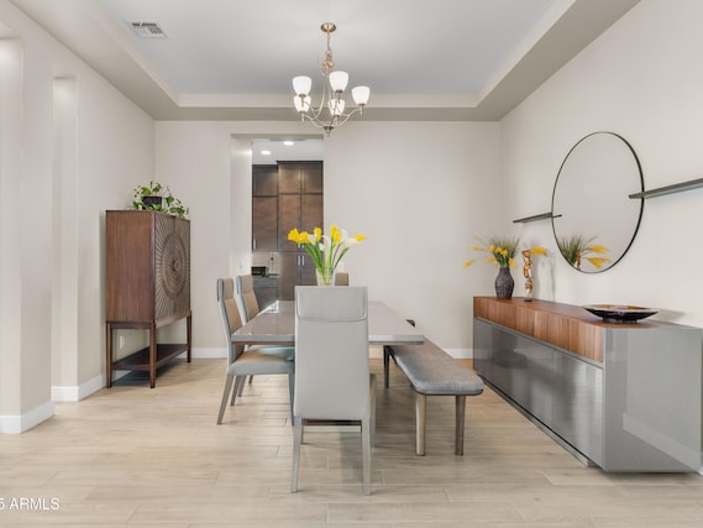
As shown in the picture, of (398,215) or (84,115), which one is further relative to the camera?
(398,215)

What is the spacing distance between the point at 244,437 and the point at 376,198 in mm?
3064

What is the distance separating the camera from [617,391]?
2.30 metres

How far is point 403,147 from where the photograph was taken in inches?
206

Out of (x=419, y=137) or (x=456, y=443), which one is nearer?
(x=456, y=443)

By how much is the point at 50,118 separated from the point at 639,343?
4.00m

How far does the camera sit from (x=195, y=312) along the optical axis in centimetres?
527

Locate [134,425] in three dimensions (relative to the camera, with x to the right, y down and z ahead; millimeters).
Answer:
(-1435, 1070, 3169)

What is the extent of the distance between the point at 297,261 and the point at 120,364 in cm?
371

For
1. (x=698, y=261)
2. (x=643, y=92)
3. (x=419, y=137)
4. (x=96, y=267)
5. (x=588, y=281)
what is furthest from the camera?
(x=419, y=137)

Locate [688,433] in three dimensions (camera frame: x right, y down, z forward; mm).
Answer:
(1649, 827, 2259)

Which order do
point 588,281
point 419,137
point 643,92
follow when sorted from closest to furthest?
point 643,92 → point 588,281 → point 419,137

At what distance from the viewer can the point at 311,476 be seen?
94.4 inches

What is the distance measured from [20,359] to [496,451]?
9.73ft

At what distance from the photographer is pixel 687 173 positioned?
2.38 m

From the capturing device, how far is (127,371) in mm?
4468

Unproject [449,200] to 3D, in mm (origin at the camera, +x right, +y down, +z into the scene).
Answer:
(1093, -704, 5246)

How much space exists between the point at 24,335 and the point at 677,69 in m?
4.12

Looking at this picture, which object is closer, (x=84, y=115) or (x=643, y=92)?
(x=643, y=92)

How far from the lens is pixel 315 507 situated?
2092 mm

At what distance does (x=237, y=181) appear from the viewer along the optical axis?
5.54 m

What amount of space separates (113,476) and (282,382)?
1968 mm

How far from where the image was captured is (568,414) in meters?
2.65
